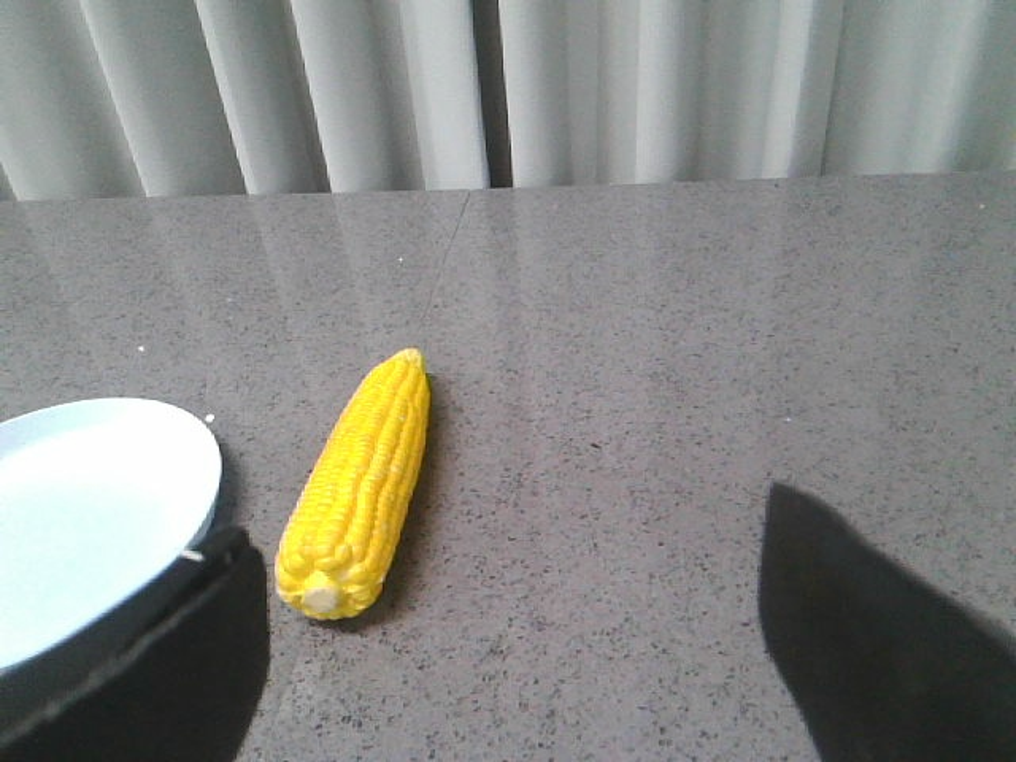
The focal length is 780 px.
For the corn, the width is 4 centimeters.
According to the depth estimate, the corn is 32 centimeters from the camera.
